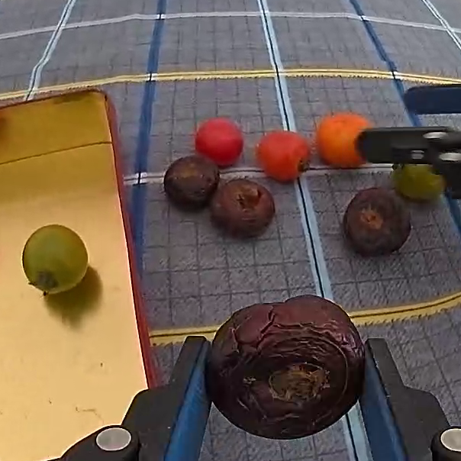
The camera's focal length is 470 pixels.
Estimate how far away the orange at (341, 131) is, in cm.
31.6
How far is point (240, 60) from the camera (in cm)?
38.3
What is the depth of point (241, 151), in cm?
31.8
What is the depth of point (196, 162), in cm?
27.9
